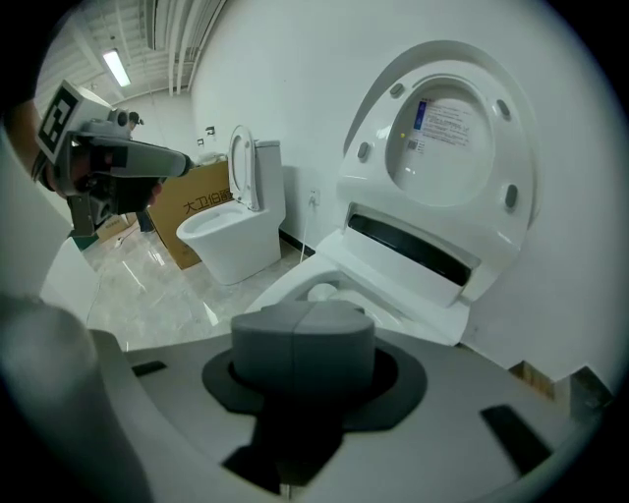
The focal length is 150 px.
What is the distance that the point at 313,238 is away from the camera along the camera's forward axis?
2.947 ft

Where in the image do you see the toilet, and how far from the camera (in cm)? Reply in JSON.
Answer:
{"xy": [393, 284], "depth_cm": 29.9}

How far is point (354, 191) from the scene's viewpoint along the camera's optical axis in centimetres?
32.2

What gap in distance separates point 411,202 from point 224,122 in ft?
6.084

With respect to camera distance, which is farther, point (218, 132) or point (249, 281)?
point (218, 132)

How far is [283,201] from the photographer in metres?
0.778

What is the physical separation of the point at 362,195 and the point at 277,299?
0.977 ft

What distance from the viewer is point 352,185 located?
1.042ft

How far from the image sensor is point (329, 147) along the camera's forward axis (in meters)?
0.541

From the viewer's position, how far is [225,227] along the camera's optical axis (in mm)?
622

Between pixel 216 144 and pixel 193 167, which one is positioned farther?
pixel 216 144

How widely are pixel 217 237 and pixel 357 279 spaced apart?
24.62 inches

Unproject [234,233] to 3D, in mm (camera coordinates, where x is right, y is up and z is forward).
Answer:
(-385, 80, 669)

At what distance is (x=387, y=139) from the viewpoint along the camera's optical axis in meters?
0.248

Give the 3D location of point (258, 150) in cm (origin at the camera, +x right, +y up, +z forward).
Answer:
(-23.8, 43.2, 55.5)

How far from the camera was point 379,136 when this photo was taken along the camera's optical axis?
255mm

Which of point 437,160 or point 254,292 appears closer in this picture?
point 437,160

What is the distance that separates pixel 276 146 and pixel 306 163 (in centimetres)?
16.2
